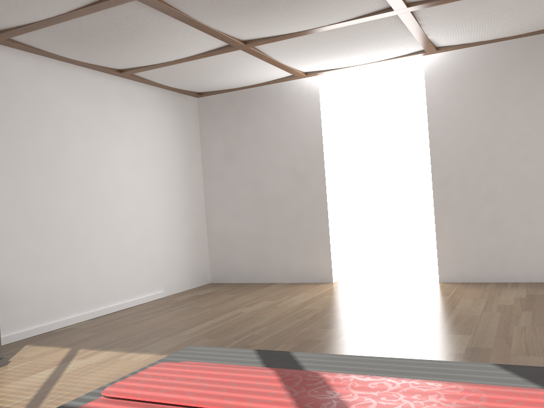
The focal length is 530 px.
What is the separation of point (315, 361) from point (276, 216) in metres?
4.43

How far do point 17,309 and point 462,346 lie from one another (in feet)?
11.3

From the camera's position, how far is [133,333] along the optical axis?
4.28m

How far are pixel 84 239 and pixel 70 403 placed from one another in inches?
135

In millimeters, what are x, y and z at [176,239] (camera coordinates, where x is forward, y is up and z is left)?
(6380, -422, 1146)

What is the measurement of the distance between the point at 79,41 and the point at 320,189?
3.16 metres

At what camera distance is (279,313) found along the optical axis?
4678mm

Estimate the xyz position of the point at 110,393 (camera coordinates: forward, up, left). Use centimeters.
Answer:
(178, -64, 55)

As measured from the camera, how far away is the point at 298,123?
20.9 feet

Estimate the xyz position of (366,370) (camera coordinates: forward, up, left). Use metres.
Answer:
(1.98, -0.62, -0.35)

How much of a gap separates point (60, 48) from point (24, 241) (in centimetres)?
163

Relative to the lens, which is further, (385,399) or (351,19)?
(351,19)

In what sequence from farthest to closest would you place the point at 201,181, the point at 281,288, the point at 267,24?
the point at 201,181
the point at 281,288
the point at 267,24

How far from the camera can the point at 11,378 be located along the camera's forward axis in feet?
10.7

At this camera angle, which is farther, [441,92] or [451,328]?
[441,92]

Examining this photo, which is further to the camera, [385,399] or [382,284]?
[382,284]

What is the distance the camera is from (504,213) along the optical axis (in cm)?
542

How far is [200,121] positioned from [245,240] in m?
1.68

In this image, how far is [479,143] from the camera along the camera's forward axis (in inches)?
217

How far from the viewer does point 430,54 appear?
18.7 ft

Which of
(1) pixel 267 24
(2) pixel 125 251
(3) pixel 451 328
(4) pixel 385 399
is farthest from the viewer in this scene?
(2) pixel 125 251

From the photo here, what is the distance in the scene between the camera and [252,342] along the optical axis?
147 inches

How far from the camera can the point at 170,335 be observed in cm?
413
